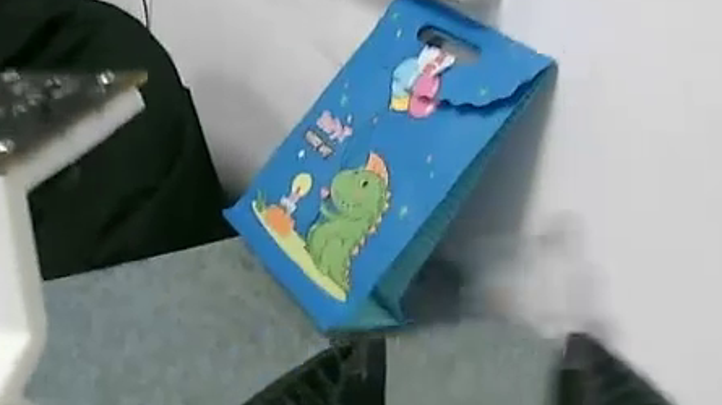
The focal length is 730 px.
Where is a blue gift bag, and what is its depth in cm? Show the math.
Position in the image: (385, 169)
Edge pixels: (294, 298), (468, 16)
Apparent size = sqrt((468 - 294)^2 + (298 - 16)^2) = 331 px
Real size ≈ 27.9 cm
Distance from the camera = focal length * real size / apparent size = 730 * 27.9 / 331 = 61.5 cm
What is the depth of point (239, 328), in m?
0.567
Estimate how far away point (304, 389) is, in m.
0.109
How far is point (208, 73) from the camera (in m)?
1.067
